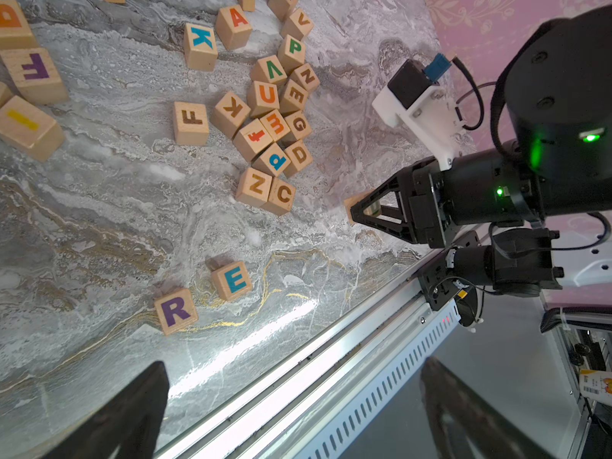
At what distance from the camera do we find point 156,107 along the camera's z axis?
0.867ft

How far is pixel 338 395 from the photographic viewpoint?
32.9 centimetres

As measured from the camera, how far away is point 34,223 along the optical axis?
202mm

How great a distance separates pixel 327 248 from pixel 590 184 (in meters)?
0.243

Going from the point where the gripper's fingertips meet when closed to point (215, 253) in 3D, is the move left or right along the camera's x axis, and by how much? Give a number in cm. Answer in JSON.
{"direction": "left", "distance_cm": 9.4}

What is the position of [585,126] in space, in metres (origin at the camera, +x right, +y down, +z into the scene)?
(0.127, -0.044, 0.122)

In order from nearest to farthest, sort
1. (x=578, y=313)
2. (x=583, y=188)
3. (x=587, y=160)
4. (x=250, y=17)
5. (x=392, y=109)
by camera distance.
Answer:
(x=587, y=160)
(x=583, y=188)
(x=392, y=109)
(x=250, y=17)
(x=578, y=313)

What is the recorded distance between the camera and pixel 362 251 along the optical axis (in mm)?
386

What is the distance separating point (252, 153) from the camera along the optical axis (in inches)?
11.39

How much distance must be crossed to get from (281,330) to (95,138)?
0.264 meters

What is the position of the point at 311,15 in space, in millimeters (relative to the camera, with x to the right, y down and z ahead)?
(7, -317, 403)

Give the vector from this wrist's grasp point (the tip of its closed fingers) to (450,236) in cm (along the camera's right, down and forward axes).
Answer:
(13.2, -4.4, 13.9)

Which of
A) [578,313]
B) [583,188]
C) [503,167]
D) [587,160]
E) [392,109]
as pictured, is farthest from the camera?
[578,313]

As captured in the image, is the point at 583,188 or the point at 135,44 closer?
the point at 583,188

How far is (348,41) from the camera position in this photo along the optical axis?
44.1 cm

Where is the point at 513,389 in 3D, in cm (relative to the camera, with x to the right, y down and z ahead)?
(41.4, 30.0, 53.6)

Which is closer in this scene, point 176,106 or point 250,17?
point 176,106

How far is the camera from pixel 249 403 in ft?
0.895

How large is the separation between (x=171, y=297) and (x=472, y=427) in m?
0.221

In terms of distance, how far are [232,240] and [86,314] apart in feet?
0.462

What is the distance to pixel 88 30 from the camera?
24.1 centimetres

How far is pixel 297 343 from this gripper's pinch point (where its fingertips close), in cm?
22.9

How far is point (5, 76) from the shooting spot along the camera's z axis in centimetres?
20.4

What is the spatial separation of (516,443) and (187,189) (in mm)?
285

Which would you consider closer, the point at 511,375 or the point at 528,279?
the point at 528,279

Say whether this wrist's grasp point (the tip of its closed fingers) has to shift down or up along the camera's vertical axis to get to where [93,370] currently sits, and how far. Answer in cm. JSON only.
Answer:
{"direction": "down", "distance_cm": 6.2}

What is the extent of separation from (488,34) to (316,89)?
496 mm
